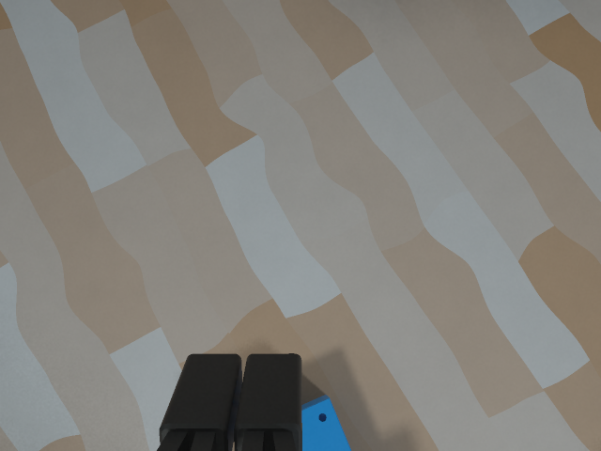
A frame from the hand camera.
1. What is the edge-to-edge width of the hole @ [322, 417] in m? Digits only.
0.004
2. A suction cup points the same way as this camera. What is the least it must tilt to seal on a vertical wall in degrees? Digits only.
75
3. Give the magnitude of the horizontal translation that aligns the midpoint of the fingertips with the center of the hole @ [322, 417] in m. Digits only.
0.032
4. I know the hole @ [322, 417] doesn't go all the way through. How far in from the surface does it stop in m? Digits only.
0.005
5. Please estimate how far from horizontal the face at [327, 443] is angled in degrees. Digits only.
0
